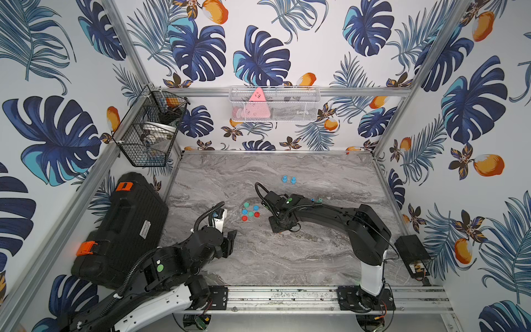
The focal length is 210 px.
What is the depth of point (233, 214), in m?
0.98
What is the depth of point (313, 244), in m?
0.90
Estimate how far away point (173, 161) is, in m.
1.23
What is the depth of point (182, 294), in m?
0.63
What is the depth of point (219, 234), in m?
0.52
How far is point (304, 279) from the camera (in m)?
0.81
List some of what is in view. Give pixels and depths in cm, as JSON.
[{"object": "aluminium base rail", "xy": [242, 299], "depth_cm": 77.3}, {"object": "black wire basket", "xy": [147, 137], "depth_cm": 84.7}, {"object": "black plastic tool case", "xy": [133, 226], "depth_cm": 72.9}, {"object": "black power supply box", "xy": [409, 247], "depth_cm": 81.9}]
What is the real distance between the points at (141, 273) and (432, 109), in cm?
108.6
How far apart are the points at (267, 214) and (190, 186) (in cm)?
43.6
